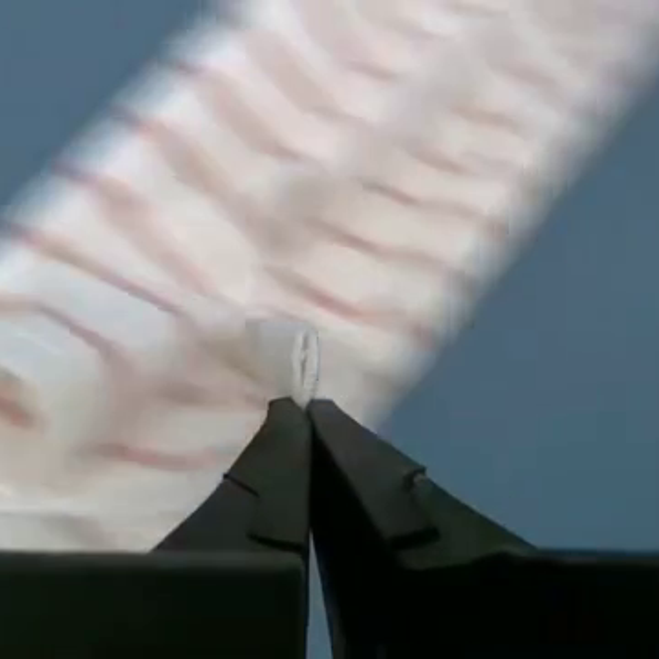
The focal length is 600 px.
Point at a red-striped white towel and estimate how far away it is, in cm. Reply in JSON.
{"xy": [248, 257], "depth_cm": 25.3}
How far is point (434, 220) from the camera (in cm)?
28.9
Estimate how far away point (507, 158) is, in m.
0.306
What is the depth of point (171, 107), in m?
0.249
